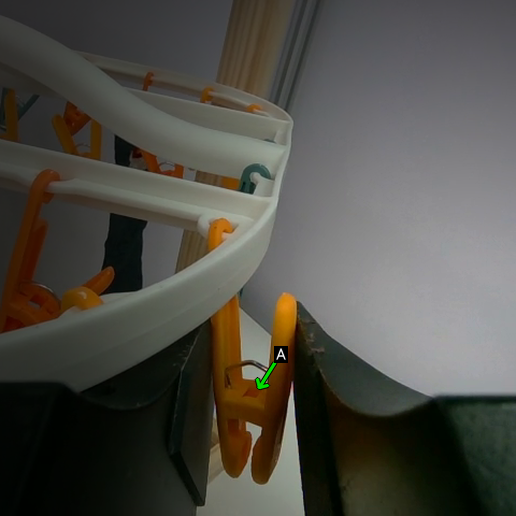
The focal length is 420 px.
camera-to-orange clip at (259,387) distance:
131 mm.
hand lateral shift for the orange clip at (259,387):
Right 3 mm.
